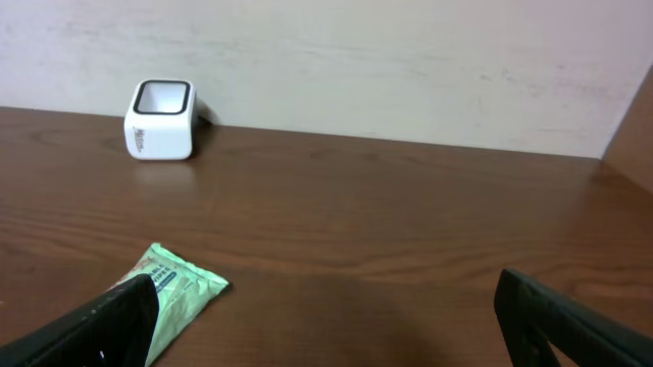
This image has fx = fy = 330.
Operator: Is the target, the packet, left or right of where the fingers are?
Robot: Left, judging by the image.
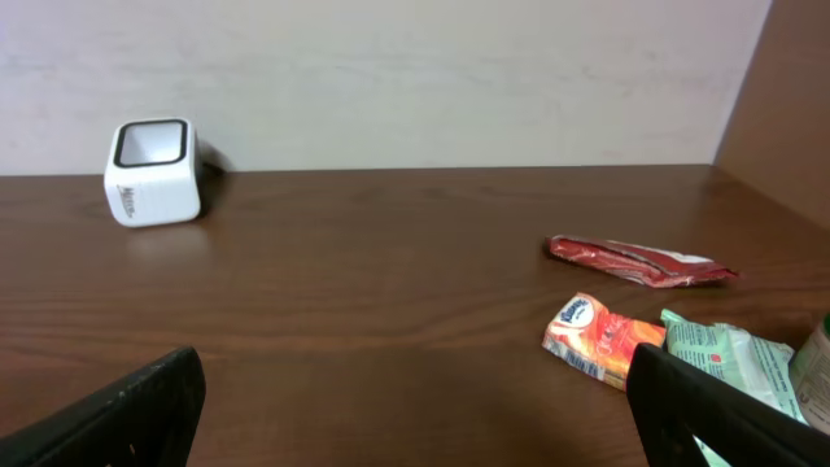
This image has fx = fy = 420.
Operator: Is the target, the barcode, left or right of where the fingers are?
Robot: Right, judging by the image.
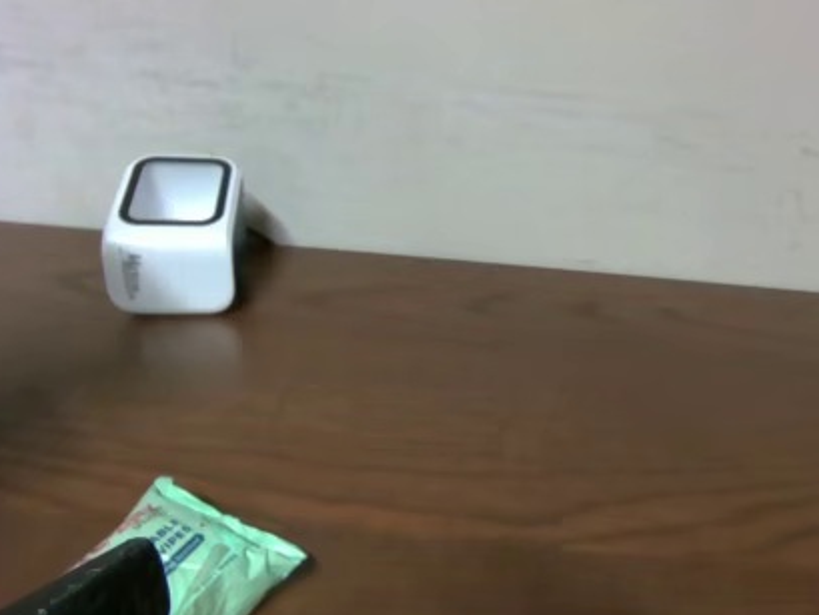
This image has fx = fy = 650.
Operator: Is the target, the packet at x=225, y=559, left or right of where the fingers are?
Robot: Left, judging by the image.
